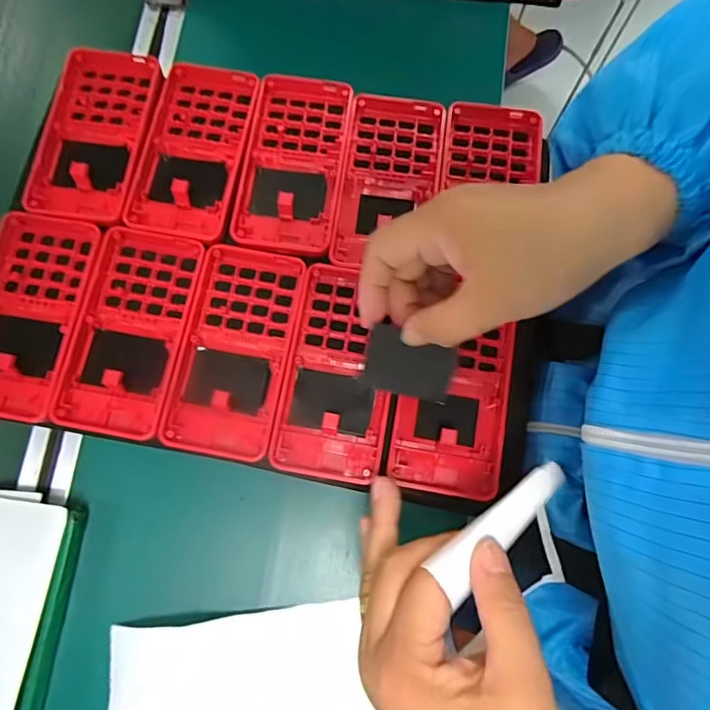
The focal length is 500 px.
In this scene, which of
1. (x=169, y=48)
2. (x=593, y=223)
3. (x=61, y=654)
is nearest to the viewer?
(x=593, y=223)

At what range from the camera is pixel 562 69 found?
1.210 m

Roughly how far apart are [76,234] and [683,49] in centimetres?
33.3

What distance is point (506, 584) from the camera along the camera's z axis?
202 millimetres

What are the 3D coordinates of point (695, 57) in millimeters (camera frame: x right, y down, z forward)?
(136, -119, 199)

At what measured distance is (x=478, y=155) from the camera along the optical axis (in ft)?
1.072

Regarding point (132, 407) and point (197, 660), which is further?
point (197, 660)

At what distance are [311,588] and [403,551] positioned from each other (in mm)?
164

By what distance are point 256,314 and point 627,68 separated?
0.222 metres

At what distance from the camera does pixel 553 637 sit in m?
0.268

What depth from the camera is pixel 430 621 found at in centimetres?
20.1

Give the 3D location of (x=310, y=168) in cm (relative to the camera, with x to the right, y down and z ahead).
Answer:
(-2.9, -12.3, 32.9)

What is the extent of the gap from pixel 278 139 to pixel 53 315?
181 mm

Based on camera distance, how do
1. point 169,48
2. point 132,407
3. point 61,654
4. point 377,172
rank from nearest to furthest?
point 132,407 < point 377,172 < point 61,654 < point 169,48

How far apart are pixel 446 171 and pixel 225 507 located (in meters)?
0.289

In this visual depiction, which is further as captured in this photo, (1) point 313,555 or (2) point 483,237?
(1) point 313,555

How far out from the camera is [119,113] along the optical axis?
0.339 meters

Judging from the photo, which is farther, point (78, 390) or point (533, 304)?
point (78, 390)

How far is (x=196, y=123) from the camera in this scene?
0.335 m

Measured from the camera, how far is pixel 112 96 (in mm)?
341

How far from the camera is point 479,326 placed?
0.220 metres

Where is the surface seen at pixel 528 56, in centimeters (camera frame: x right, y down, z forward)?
(40.4, -69.5, 116.1)

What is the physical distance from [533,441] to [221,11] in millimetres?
511
